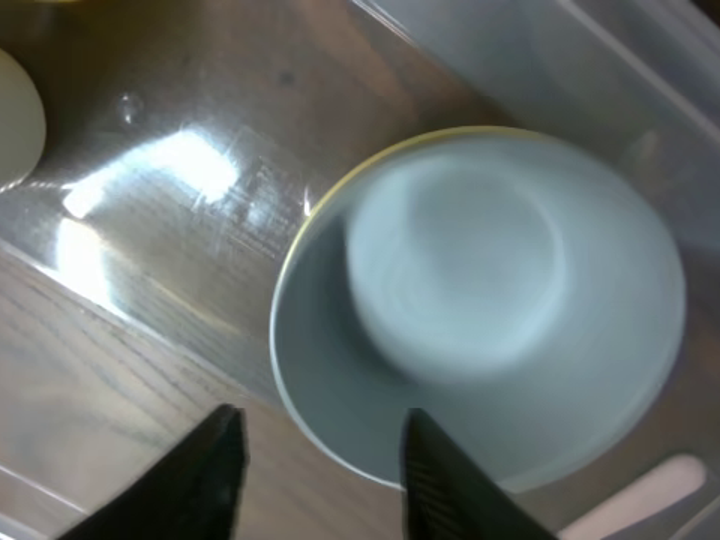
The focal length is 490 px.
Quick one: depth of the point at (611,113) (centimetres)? 19.5 centimetres
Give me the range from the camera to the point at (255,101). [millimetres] 183 millimetres
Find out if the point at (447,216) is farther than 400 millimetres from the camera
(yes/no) no
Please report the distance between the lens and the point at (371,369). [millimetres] 201 millimetres
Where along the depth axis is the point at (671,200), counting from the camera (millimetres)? 207 millimetres
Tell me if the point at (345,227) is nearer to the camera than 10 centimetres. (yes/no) no
